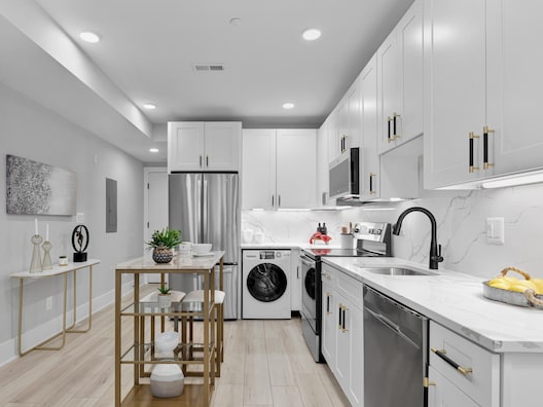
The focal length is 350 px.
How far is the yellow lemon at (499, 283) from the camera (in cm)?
129.3
